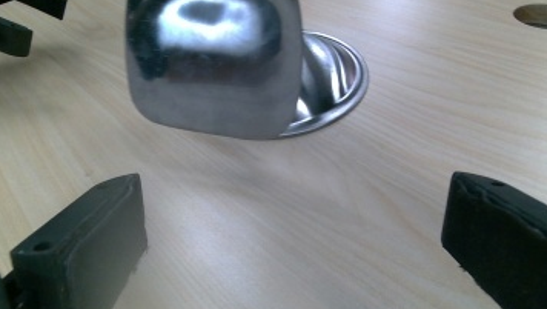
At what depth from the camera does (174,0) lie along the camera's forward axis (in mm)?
138

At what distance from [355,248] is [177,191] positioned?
0.106 metres

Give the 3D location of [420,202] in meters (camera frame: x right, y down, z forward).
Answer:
(0.077, 0.025, 0.178)

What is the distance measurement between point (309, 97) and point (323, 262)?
0.390ft

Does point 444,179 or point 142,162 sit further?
point 142,162

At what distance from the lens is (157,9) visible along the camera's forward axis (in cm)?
13.9

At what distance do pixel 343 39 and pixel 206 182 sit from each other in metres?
0.188

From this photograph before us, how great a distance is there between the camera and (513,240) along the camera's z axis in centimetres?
7.3

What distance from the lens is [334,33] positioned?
31.2cm

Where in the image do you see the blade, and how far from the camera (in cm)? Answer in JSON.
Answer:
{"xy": [214, 57], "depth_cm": 14.0}

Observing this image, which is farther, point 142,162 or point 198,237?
point 142,162

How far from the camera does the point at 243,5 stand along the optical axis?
0.136 metres

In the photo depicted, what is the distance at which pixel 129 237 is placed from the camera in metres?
0.081

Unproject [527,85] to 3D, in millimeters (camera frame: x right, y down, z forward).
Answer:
(177, -48, 237)

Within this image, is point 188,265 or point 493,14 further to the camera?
point 493,14

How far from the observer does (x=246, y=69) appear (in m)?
0.141

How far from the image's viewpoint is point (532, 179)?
7.20 inches

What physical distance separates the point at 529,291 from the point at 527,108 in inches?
7.75
